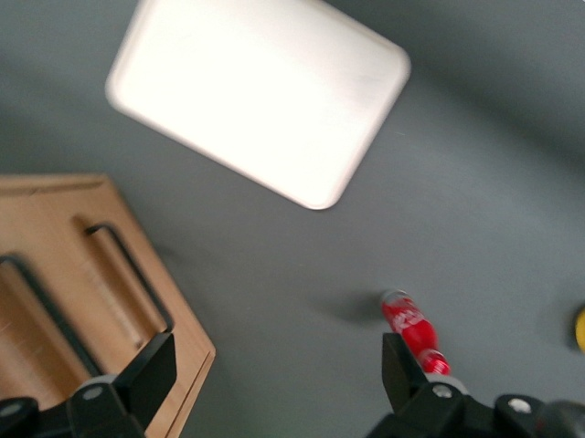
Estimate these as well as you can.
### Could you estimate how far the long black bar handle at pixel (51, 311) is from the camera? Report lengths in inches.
about 12.3 in

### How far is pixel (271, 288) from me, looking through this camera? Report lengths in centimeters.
about 58.1 cm

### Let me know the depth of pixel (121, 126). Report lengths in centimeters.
about 53.7 cm

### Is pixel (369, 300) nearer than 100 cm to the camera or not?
yep

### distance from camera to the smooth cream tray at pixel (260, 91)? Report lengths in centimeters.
about 52.8 cm

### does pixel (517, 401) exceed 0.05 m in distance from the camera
yep

